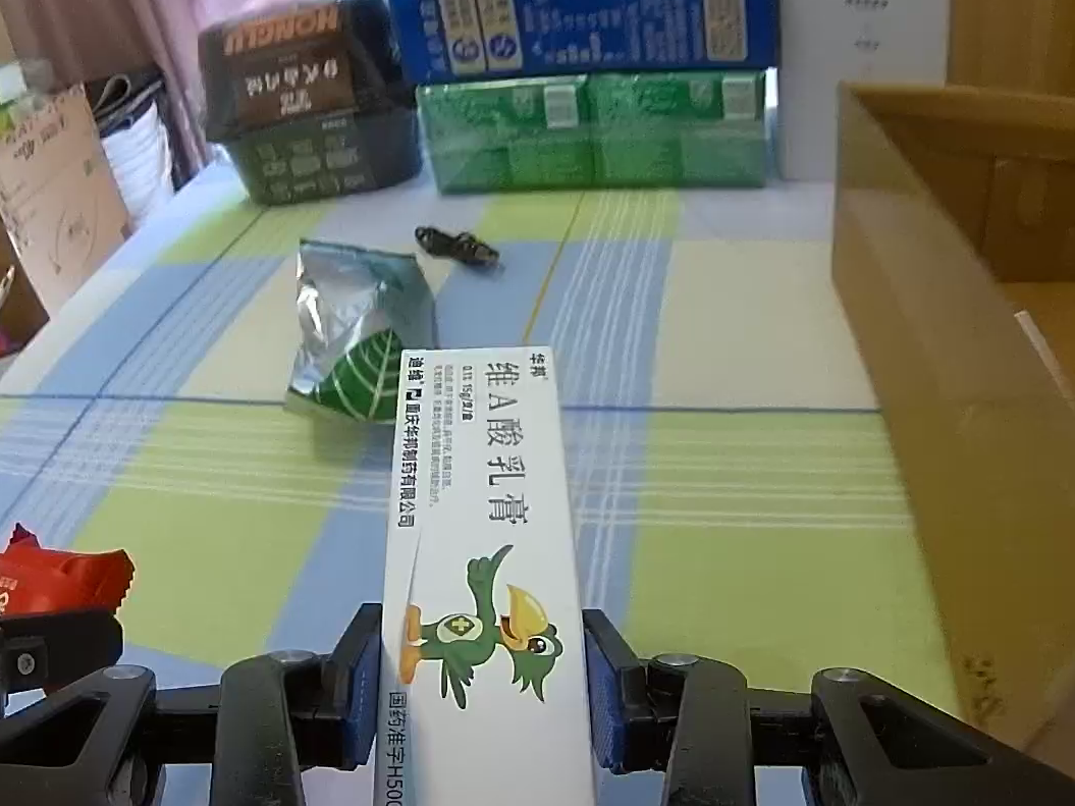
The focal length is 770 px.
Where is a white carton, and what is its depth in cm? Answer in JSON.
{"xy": [485, 715], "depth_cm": 11.8}
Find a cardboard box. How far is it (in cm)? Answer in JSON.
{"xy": [865, 11], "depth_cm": 42.8}
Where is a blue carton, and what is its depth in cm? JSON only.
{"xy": [582, 11], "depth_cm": 47.2}
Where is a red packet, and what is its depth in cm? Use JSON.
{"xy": [27, 577], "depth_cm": 18.9}
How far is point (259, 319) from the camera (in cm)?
50.8
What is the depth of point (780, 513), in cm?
31.6
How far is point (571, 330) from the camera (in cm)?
43.9
